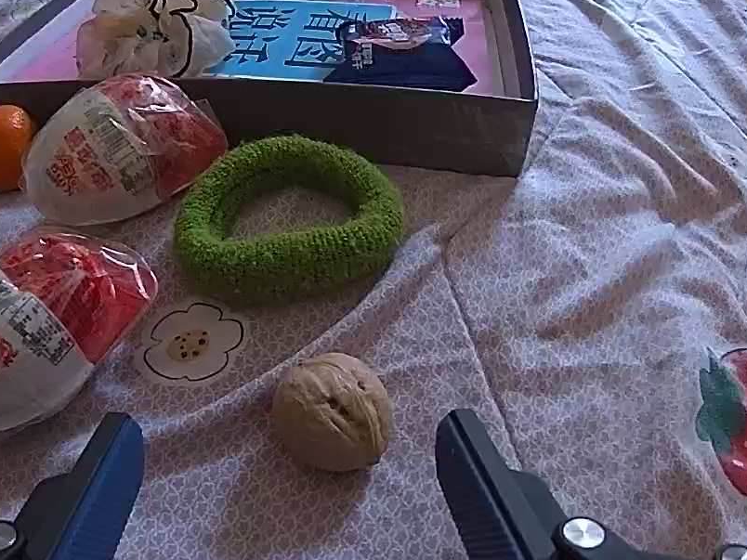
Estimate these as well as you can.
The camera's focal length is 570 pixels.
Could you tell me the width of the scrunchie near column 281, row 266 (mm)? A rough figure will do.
79

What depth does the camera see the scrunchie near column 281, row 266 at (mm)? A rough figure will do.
180

